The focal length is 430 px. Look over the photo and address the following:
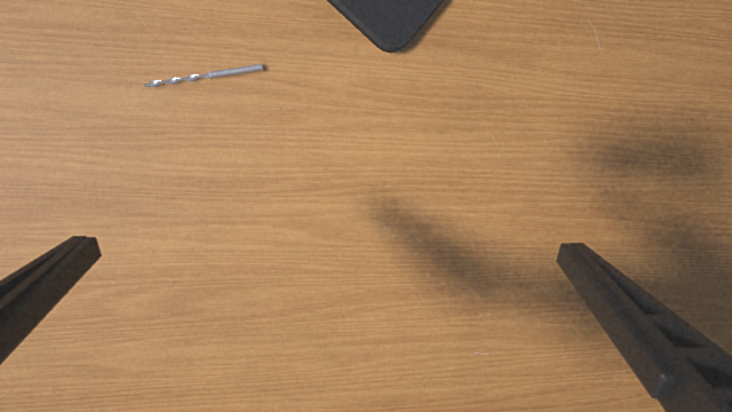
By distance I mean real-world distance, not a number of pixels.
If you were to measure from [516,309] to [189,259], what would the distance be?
182 mm

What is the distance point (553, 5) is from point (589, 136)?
0.074 m

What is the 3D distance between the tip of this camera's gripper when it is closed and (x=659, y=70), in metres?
0.244

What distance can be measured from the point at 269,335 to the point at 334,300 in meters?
0.038

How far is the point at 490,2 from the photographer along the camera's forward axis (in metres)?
0.224

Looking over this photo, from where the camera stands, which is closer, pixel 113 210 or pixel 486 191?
pixel 113 210

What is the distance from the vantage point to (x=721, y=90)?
257 millimetres

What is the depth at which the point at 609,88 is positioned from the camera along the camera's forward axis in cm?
24.4

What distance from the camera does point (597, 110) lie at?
244mm

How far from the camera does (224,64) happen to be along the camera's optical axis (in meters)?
0.205

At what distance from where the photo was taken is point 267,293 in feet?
0.733

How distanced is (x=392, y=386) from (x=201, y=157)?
6.30 inches

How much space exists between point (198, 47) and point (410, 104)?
10.5cm

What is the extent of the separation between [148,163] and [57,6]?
0.076m

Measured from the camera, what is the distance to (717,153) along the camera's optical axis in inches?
10.35

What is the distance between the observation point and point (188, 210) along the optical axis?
21.1 centimetres

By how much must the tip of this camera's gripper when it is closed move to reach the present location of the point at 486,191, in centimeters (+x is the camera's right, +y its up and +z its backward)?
(7.4, 1.8, -13.5)

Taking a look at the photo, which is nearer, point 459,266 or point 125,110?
point 125,110

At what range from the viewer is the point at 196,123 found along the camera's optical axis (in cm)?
20.6

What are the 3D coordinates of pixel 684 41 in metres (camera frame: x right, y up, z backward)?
(0.182, 0.094, -0.248)

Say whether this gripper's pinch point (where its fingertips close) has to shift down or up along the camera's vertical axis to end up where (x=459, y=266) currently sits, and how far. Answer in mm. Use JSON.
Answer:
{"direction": "down", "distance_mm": 23}

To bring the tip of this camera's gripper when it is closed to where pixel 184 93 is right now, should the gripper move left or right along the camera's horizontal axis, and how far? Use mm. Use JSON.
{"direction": "left", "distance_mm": 77}

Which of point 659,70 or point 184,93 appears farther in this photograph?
point 659,70

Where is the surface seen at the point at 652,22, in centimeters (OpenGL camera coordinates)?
(16.1, 10.3, -24.3)

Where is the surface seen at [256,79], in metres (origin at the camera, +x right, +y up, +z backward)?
(-0.052, 0.061, -0.208)
